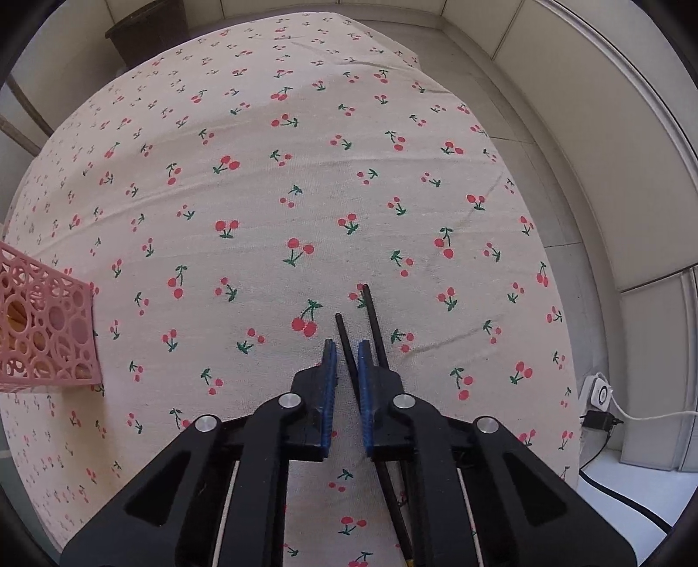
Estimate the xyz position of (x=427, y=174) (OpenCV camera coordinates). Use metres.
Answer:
(0.049, -0.069, 0.154)

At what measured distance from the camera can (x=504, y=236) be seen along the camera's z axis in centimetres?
14.8

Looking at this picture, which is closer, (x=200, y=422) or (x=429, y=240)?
(x=200, y=422)

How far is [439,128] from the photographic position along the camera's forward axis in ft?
0.548

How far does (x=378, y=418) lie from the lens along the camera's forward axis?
2.97 inches

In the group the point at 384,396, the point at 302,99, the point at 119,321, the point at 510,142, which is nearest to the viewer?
the point at 384,396

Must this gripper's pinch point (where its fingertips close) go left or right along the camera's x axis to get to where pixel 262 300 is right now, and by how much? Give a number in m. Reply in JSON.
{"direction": "left", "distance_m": 0.042}

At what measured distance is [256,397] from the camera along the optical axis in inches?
4.56

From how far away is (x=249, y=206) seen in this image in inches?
5.45

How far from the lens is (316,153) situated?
149mm

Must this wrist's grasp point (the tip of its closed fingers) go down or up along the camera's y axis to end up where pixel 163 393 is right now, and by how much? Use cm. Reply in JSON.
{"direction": "down", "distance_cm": 2.4}

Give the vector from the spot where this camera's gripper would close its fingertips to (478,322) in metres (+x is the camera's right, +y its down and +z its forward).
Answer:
(0.071, -0.014, 0.003)

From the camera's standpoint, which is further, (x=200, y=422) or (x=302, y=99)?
(x=302, y=99)

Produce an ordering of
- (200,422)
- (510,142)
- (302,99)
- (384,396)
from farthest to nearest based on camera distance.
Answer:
(510,142) > (302,99) > (384,396) > (200,422)

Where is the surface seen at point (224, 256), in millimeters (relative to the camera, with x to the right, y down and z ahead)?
(-66, -15, 131)

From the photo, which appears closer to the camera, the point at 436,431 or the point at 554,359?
the point at 436,431

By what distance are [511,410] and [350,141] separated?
19.1cm

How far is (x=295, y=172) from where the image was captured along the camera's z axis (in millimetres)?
145

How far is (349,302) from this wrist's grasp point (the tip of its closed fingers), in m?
0.026

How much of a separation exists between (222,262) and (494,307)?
0.497 feet

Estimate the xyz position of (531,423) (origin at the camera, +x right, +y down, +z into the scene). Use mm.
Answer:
(112, 85, 121)

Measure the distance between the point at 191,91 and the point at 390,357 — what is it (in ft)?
0.826

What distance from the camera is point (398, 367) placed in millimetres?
125

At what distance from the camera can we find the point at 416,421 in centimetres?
7.0

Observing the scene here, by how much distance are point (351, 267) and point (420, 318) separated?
0.043 meters

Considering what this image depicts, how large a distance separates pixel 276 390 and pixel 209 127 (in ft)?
0.568
